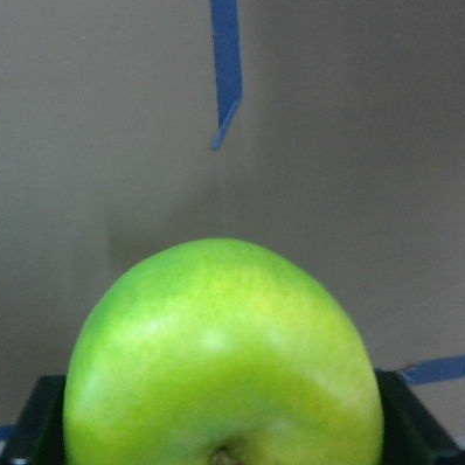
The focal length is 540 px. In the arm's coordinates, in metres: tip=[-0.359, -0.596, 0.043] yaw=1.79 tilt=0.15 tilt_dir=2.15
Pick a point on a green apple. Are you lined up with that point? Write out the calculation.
Green apple: at (217, 362)
Going straight down, the gripper lands at: (214, 390)
Error right in the picture ≈ -0.006 m
Error up in the picture ≈ 0.022 m
Picture right, in the arm's axes = (cos(yaw), sin(yaw)) = (cos(1.79), sin(1.79)) = (-0.217, 0.976)
Picture up, in the arm's axes = (-sin(yaw), cos(yaw)) = (-0.976, -0.217)
Move = error right × picture right + error up × picture up = -0.006 × (-0.217, 0.976) + 0.022 × (-0.976, -0.217) = (-0.020, -0.011) m
New position = tip + move = (-0.359, -0.596) + (-0.020, -0.011) = (-0.379, -0.607) m
Length of the move = √((-0.020)² + (-0.011)²) = 0.023 m
Lined up (within 0.02 m)? 0.023 ≥ 0.02, so no
